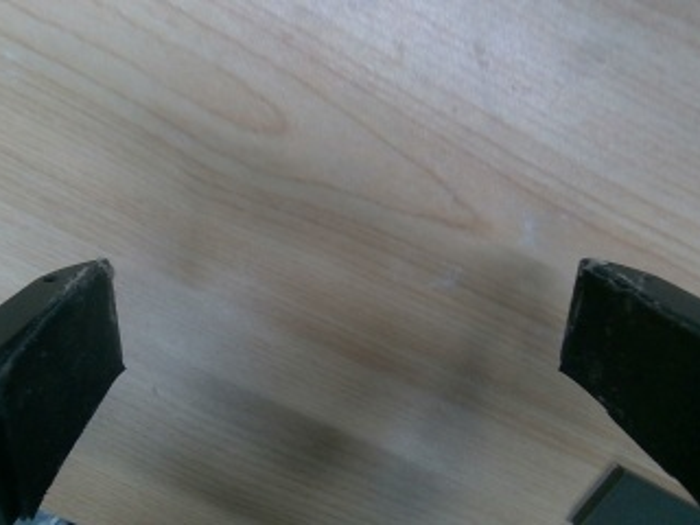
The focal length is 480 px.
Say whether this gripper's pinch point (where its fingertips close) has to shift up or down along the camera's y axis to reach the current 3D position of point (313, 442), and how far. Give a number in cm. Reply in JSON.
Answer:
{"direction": "down", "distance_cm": 4.2}

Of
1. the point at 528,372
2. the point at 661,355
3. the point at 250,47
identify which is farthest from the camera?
the point at 528,372

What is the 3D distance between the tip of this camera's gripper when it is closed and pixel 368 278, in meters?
0.005

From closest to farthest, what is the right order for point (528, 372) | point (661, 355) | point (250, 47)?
point (661, 355) < point (250, 47) < point (528, 372)

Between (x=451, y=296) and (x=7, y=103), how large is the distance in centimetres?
11.2

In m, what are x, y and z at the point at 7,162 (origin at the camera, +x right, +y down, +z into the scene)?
(-0.080, -0.023, 0.104)

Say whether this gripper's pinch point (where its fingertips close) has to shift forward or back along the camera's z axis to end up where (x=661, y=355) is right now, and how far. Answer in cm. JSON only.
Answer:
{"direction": "back", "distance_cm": 4.1}

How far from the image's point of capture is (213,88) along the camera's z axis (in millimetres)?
102

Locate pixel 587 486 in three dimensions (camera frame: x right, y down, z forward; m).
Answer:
(0.065, 0.061, 0.134)

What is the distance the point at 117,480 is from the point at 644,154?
160 mm

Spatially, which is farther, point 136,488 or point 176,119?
point 136,488

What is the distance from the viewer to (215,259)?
0.112 metres

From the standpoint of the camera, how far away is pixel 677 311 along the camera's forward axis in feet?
0.232

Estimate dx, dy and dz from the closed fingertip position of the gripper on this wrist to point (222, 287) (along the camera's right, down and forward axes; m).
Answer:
(-0.031, 0.000, 0.001)

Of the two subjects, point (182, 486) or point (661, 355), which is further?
point (182, 486)

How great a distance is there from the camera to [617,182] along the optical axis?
11.1 centimetres

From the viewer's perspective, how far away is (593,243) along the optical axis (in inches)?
4.49

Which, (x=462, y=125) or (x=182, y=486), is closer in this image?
(x=462, y=125)

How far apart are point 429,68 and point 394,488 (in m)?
0.109

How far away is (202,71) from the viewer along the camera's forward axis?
0.101 m

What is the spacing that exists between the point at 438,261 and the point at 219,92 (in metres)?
0.062

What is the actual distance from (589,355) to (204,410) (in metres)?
0.093

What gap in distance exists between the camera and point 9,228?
0.108 meters

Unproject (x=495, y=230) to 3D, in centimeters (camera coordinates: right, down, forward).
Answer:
(3.3, -0.7, 11.2)

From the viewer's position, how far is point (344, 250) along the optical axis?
0.112 metres

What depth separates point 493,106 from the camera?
0.346 feet

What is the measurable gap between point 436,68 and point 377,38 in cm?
1.4
